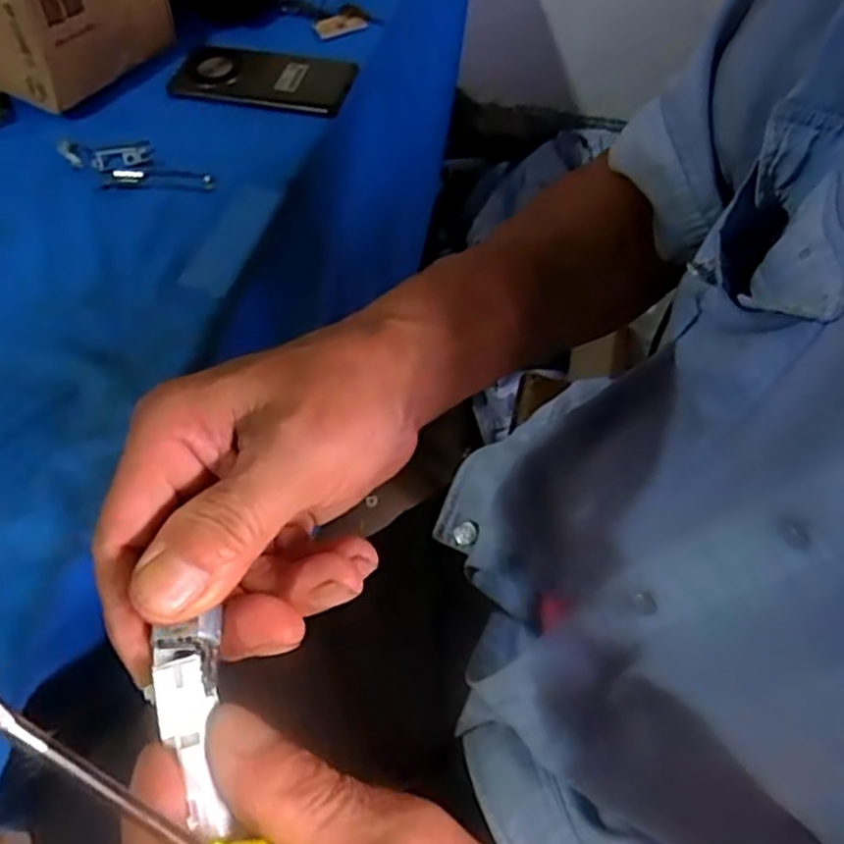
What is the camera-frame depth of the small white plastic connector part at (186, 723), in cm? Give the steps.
Edge pixels: (196, 617), (208, 840)
True size across the line of sight ≈ 6.3 cm
Size in pixels = sqrt((208 - 196)^2 + (840 - 617)^2) = 223 px
Focal length ≈ 720 px
Distance = focal length * true size / size in pixels = 720 * 6.3 / 223 = 20.3 cm
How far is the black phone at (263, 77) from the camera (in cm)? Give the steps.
Edge pixels: (178, 69), (349, 91)
True size across the line of sight ≈ 15.8 cm
Size in pixels = sqrt((349 - 178)^2 + (91 - 69)^2) = 172 px
Distance = focal length * true size / size in pixels = 720 * 15.8 / 172 = 66.1 cm
